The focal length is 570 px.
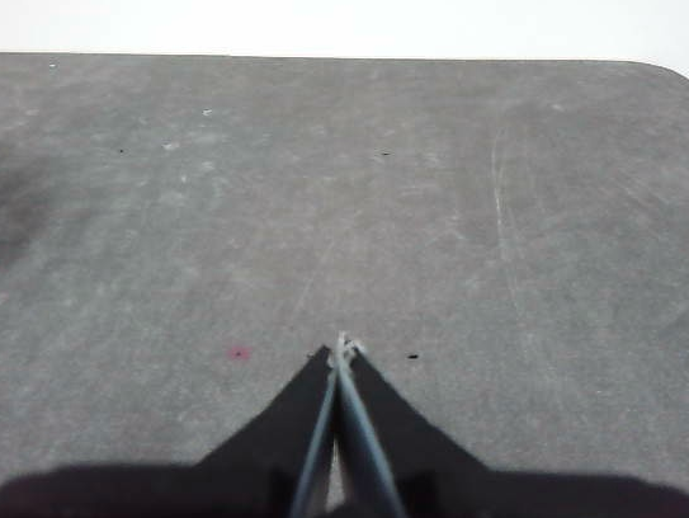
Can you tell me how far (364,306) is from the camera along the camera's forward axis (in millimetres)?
331

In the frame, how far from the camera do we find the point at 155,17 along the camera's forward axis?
68.5 cm

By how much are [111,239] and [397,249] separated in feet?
0.625

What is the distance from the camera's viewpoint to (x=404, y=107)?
0.588m

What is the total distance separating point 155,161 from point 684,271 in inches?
15.66

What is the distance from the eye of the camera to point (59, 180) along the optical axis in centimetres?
44.4

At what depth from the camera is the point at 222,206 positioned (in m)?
0.419

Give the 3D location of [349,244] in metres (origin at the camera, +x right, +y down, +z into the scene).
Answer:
(0.003, -0.010, 0.382)

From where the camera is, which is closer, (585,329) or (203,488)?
(203,488)

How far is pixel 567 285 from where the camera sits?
0.350 metres

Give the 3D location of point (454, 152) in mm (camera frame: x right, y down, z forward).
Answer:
(97, -93, 500)

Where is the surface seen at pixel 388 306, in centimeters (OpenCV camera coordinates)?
(2.6, 2.8, 33.1)

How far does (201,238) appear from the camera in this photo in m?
0.385

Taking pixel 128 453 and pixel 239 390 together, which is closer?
pixel 128 453

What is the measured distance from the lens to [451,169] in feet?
1.556

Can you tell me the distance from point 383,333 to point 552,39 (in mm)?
554

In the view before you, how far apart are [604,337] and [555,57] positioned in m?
0.517

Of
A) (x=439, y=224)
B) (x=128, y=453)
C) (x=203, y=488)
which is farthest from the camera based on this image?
(x=439, y=224)

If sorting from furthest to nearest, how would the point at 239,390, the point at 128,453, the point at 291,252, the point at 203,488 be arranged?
the point at 291,252 → the point at 239,390 → the point at 128,453 → the point at 203,488

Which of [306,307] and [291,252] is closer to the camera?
[306,307]

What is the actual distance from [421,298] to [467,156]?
0.670 ft

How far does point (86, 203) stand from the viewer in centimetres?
41.7

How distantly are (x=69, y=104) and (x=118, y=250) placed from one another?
0.281 metres
